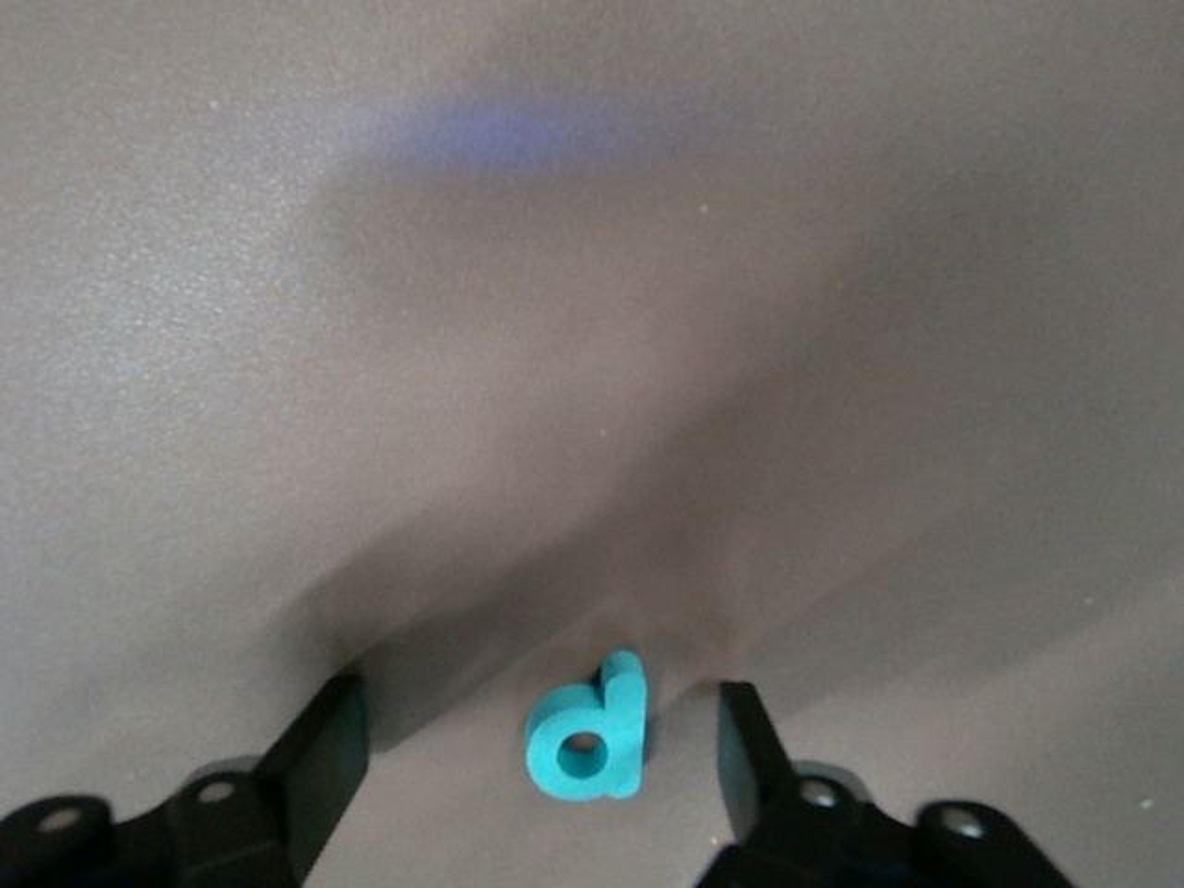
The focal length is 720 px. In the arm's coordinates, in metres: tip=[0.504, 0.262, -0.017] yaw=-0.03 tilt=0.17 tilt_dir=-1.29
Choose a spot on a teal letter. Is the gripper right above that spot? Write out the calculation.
Teal letter: pixel (605, 713)
Spot straight below the gripper: (549, 707)
Gap right in the image: about 0.012 m
Gap up in the image: about 0.011 m
Image right, in the arm's axes = (cos(yaw), sin(yaw)) = (cos(-0.03), sin(-0.03)) = (1.000, -0.030)
Image up, in the arm's axes = (-sin(yaw), cos(yaw)) = (0.030, 1.000)
Move = gap right * image right + gap up * image up = 0.012 * (1.000, -0.030) + 0.011 * (0.030, 1.000) = (0.012, 0.011) m
New position = tip + move = (0.504, 0.262) + (0.012, 0.011) = (0.516, 0.273) m
Distance to move = sqrt(0.012^2 + 0.011^2) = 0.016 m
Lined up (within 0.02 m)? 0.016 < 0.02, so yes
